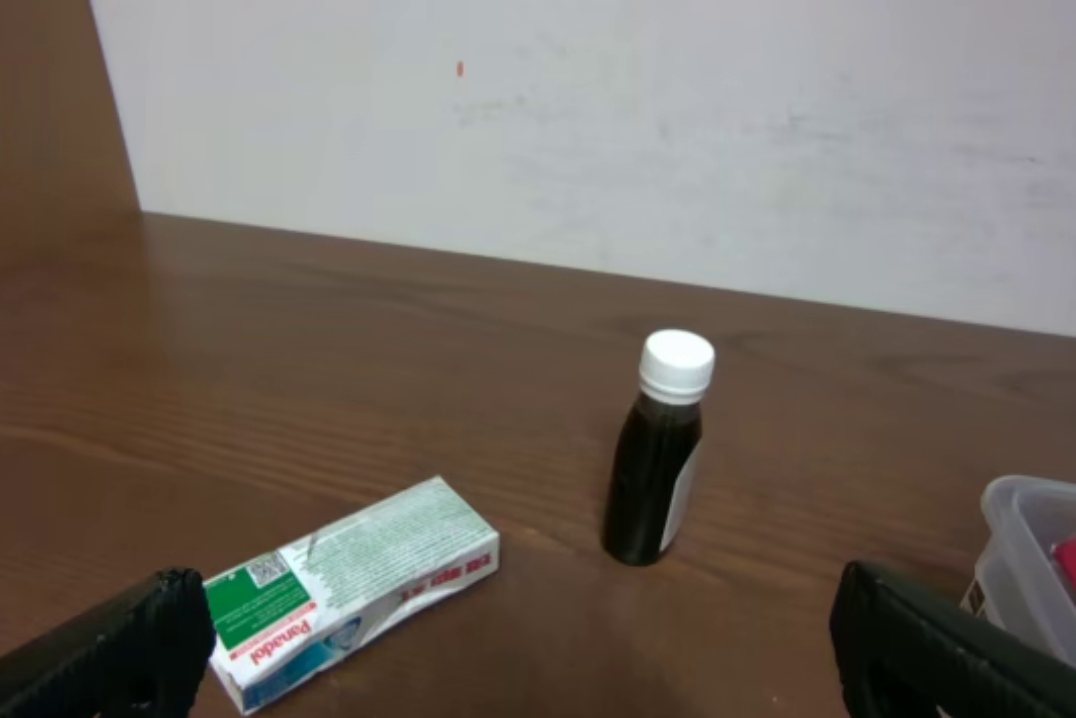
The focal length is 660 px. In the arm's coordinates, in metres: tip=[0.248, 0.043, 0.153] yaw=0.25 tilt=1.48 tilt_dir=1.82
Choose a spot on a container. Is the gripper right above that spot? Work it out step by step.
Container: at (1022, 573)
Going straight down, the gripper lands: below the image
Offset right in the image ≈ 0.159 m
Offset up in the image ≈ 0.069 m
Image right, in the arm's axes = (cos(yaw), sin(yaw)) = (cos(0.25), sin(0.25)) = (0.969, 0.247)
Image up, in the arm's axes = (-sin(yaw), cos(yaw)) = (-0.247, 0.969)
Move = offset right × image right + offset up × image up = 0.159 × (0.969, 0.247) + 0.069 × (-0.247, 0.969) = (0.137, 0.106) m
Goal = tip + move = (0.248, 0.043) + (0.137, 0.106) = (0.385, 0.149) m
Distance to move = √(0.137² + 0.106²) = 0.173 m
Lined up (within 0.02 m)? 0.173 ≥ 0.02, so no
